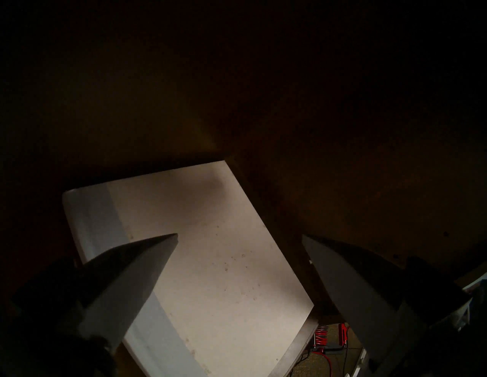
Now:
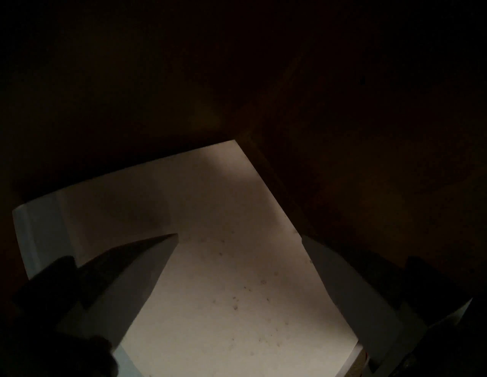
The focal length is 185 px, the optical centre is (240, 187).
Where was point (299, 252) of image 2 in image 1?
[267, 239]
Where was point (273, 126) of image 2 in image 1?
[251, 152]
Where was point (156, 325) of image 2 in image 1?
[176, 276]
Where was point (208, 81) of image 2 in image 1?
[216, 123]
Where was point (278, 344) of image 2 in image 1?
[254, 299]
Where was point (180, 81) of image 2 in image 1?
[201, 122]
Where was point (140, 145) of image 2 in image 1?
[164, 158]
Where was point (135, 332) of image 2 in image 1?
[162, 281]
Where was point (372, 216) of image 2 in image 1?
[316, 216]
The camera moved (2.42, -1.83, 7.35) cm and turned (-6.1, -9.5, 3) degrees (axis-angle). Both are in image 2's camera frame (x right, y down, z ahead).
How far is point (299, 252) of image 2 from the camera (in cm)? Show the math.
Match in image 1: (267, 239)
Lens distortion: small
Corrected for the turn = (267, 239) rotated by (6.1, 9.5, -3) degrees = (301, 218)
Disparity in y = 218 - 252 = -34 px
Pixels from centre = 218 - 187 = 31 px
Depth = (focal length × move down - pixels from centre × move ahead) / disparity = (185 × (-1.83) - 31 × 7.35) / (-34) = (-338.55 - 227.85) / (-34) = -566.4 / (-34) = 16.7 cm
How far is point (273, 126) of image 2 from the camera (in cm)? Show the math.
Match in image 1: (251, 152)
Lens distortion: small
Corrected for the turn = (251, 152) rotated by (6.1, 9.5, -3) degrees = (281, 129)
Disparity in x = 281 - 273 = 8 px, too small to triangulate
Depth by eye ≈ 20.4 cm
